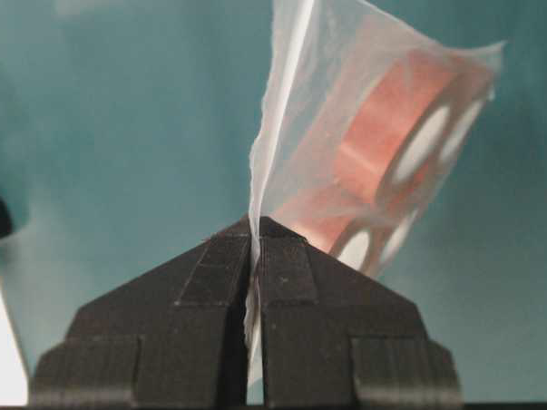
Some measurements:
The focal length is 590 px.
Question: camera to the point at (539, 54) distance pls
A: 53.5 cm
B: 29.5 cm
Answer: B

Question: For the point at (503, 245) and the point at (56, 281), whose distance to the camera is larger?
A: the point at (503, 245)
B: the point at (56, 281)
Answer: B

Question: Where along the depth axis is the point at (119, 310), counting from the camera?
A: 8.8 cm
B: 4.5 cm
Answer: A

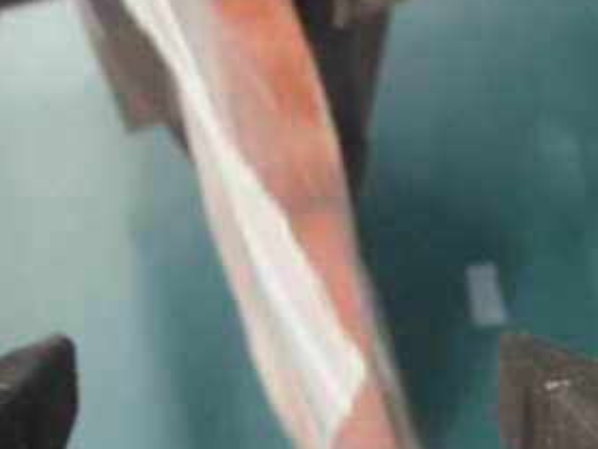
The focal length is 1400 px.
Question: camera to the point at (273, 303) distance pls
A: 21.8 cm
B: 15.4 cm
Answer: A

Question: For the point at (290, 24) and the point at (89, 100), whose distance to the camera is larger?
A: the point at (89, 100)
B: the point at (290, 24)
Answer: A

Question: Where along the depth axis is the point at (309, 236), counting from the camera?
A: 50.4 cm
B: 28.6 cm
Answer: B

